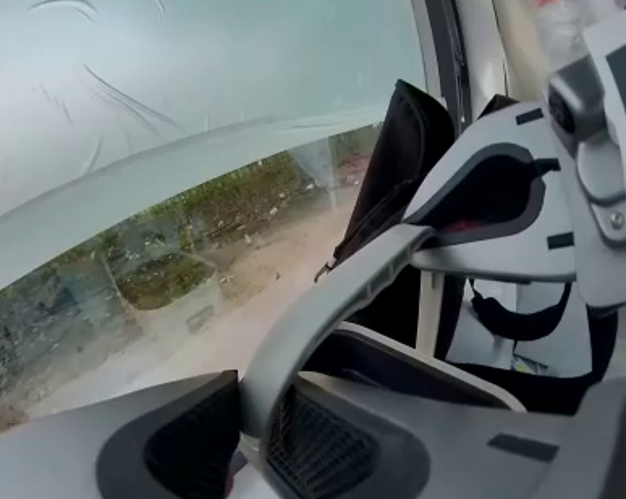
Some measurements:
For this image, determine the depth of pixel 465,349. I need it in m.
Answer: Pixel 465,349 sits about 0.447 meters away.
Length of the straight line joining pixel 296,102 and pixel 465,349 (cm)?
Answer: The distance is about 52.7 centimeters.
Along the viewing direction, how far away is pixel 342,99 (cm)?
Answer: It's 40.5 centimeters away.
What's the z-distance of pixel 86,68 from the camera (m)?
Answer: 0.112 meters from the camera.
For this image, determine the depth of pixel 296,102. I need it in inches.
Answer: Roughly 12.4 inches.
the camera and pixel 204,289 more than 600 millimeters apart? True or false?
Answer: false
